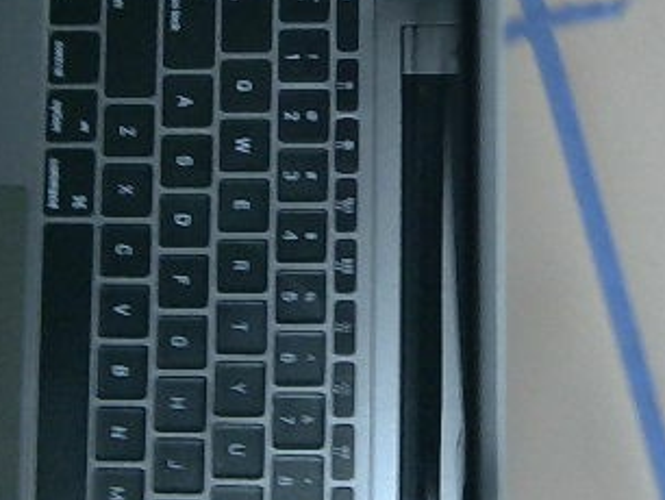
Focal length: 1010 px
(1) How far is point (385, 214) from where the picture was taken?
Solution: 29.5 centimeters
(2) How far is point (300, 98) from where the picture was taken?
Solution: 29.6 centimeters
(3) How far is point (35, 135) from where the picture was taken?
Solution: 30.4 centimeters
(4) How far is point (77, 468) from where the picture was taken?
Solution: 30.5 centimeters
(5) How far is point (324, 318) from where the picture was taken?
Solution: 29.8 centimeters
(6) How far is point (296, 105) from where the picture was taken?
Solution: 29.6 centimeters
